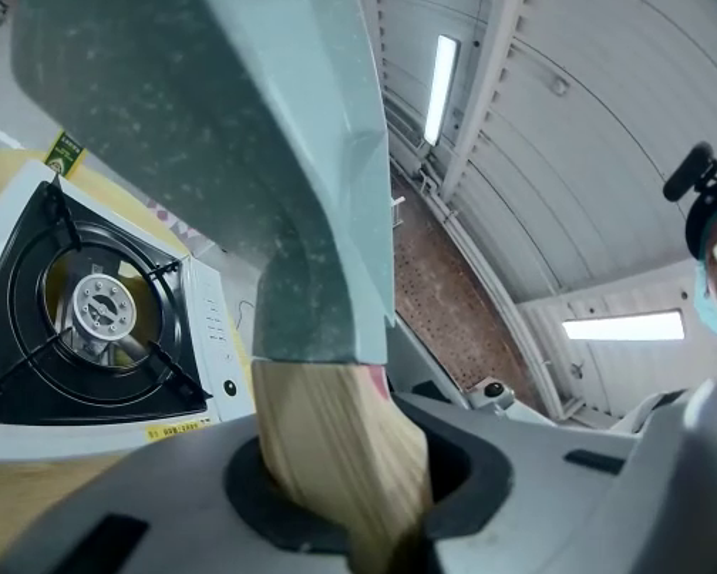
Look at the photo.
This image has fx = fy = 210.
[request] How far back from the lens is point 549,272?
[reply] ~1.98 metres
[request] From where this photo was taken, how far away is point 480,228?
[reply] ~2.87 metres
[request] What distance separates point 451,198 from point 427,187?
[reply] ~0.46 metres
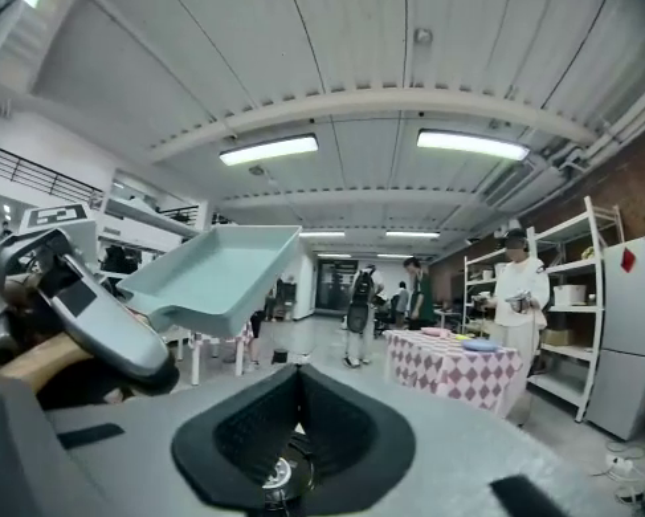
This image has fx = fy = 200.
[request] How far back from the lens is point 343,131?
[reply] ~2.28 metres
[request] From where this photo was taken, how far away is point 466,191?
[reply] ~3.19 metres
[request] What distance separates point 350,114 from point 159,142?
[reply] ~2.75 metres
